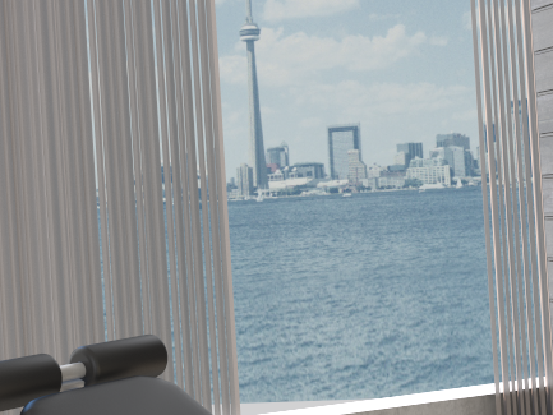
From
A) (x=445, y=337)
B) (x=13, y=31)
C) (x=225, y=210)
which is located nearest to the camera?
(x=13, y=31)

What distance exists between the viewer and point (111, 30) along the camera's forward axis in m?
3.50

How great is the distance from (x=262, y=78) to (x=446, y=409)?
1173 inches

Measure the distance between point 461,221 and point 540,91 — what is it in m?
29.3

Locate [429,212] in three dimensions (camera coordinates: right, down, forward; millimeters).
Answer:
(4411, 146, 32482)

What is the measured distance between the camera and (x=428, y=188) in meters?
32.5

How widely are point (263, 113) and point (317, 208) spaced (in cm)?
324

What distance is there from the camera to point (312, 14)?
33036mm

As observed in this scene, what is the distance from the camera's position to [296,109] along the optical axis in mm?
33150

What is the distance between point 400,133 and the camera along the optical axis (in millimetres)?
32609

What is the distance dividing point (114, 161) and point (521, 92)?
1461 millimetres

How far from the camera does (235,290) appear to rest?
3358cm

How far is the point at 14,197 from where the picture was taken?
11.2 ft

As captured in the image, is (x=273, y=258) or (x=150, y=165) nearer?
(x=150, y=165)

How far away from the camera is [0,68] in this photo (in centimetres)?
336

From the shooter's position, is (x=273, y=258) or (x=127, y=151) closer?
(x=127, y=151)

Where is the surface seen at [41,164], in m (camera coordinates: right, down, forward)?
(-0.71, -0.13, 3.43)

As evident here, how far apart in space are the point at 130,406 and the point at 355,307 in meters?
31.2

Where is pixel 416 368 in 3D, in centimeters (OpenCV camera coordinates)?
(406, 464, 3264)

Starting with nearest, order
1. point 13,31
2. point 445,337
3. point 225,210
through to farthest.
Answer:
point 13,31, point 225,210, point 445,337

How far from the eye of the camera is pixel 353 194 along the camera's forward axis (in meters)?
32.9

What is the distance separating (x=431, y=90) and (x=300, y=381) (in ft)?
30.5

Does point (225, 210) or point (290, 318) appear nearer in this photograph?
point (225, 210)
